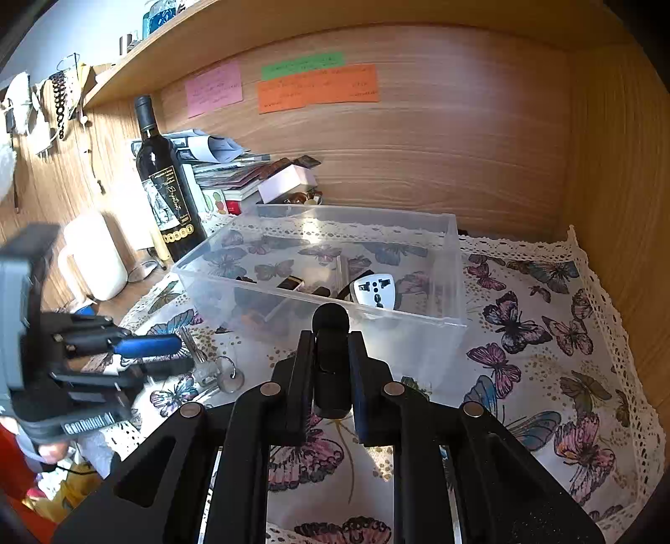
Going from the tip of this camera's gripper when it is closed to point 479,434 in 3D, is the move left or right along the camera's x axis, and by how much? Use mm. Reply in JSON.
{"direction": "right", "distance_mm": 42}

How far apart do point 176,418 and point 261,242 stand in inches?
13.44

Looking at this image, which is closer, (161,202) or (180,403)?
(180,403)

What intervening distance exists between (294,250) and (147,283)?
0.866 ft

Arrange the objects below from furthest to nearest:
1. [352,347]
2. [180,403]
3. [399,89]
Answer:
1. [399,89]
2. [180,403]
3. [352,347]

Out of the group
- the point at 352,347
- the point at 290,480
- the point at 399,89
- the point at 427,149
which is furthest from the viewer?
the point at 427,149

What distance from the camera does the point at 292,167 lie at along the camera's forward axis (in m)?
0.357

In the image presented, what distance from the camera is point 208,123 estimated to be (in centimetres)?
41.1

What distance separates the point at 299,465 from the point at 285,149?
0.444 m

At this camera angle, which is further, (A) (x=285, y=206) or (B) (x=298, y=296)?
(A) (x=285, y=206)

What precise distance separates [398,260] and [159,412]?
31.4cm

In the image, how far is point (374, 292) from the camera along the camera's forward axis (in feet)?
0.720

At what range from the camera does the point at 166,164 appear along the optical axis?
29.4 centimetres

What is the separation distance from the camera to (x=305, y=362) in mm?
96

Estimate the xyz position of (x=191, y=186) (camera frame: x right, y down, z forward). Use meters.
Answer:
(-0.218, -0.146, 0.353)

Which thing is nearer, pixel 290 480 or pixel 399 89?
pixel 290 480

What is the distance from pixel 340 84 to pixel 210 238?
0.295 metres

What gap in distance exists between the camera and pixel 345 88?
1.034ft

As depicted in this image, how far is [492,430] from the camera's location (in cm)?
5.4

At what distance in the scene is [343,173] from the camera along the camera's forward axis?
0.405 meters

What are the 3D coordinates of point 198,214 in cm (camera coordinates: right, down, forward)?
(-21.2, -10.2, 37.6)

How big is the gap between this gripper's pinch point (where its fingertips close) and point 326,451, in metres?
0.084

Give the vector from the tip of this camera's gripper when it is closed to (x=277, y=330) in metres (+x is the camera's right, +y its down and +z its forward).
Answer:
(-0.044, 0.008, 0.083)

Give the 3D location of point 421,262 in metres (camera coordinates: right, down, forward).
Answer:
(0.117, -0.019, 0.310)

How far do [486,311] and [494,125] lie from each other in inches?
10.71

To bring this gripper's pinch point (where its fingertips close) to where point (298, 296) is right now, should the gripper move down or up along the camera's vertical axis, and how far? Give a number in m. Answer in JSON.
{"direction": "up", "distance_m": 0.024}

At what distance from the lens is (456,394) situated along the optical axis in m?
0.168
